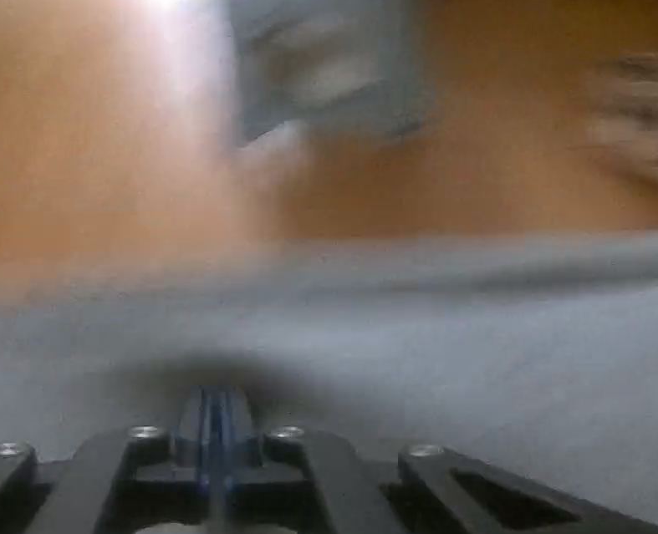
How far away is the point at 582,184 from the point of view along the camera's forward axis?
2.378 ft

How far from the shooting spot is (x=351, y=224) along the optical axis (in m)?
0.750

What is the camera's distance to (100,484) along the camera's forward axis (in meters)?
0.075

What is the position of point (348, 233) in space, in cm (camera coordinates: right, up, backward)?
(2.3, 4.0, -74.6)

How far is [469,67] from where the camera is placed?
862mm

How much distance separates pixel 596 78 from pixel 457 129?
0.780 ft

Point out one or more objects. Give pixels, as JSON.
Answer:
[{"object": "grey garment", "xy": [456, 346]}]

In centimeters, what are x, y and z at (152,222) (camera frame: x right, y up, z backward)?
(-23.6, 6.1, -81.0)

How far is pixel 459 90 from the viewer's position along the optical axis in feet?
2.753

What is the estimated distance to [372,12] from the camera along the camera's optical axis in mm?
684

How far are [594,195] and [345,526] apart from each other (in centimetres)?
73.0

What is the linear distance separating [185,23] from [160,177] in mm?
391

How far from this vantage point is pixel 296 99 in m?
0.751

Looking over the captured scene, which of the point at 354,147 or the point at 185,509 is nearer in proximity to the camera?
the point at 185,509

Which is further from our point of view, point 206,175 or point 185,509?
point 206,175

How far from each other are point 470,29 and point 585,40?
185 mm

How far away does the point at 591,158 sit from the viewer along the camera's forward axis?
74.1 cm

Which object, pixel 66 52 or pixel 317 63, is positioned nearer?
pixel 317 63
